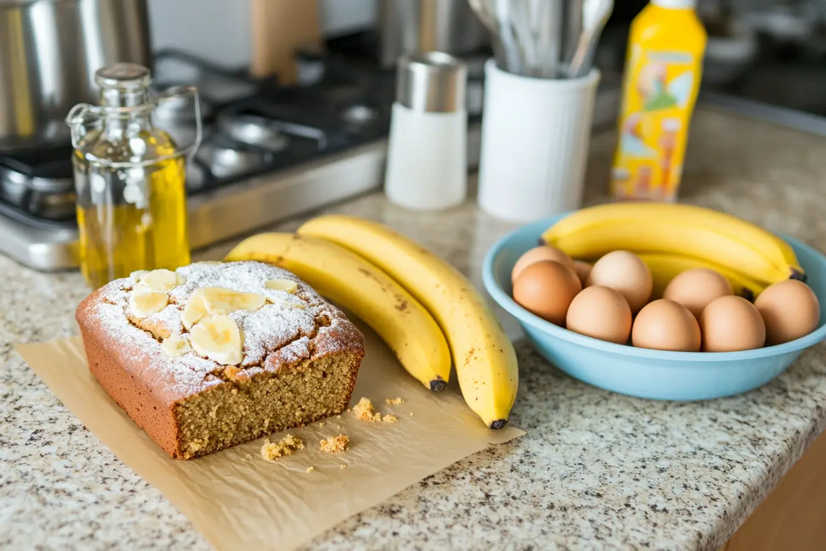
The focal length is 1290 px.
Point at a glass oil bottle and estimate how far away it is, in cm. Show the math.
Pixel: (129, 178)
Opposite edges: (125, 64), (131, 271)
Size in pixels = sqrt((131 - 125)^2 + (271 - 64)^2) = 207 px
Physical size: about 13.3 cm
Depth = focal length * physical size / size in pixels = 1290 * 13.3 / 207 = 82.9 cm
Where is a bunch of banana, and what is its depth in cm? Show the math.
Pixel: (403, 305)
Opposite edges: (257, 235), (517, 382)
Size in pixels = sqrt((517 - 257)^2 + (382 - 235)^2) = 299 px
Physical size: about 18.6 cm
Depth = focal length * physical size / size in pixels = 1290 * 18.6 / 299 = 80.2 cm
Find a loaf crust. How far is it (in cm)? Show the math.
Pixel: (210, 390)
Opposite edges: (88, 360), (358, 363)
Size in pixels = sqrt((358 - 88)^2 + (363 - 360)^2) = 270 px
Physical size: about 15.2 cm
Depth = focal length * physical size / size in pixels = 1290 * 15.2 / 270 = 72.6 cm
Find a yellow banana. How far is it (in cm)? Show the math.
Pixel: (676, 237)
Opposite edges: (550, 227), (793, 252)
Size in pixels = sqrt((793 - 550)^2 + (252 - 227)^2) = 244 px
Physical size: about 16.2 cm
Depth = focal length * physical size / size in pixels = 1290 * 16.2 / 244 = 85.6 cm
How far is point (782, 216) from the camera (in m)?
1.027
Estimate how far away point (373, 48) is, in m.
1.225
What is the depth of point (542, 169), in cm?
96.9
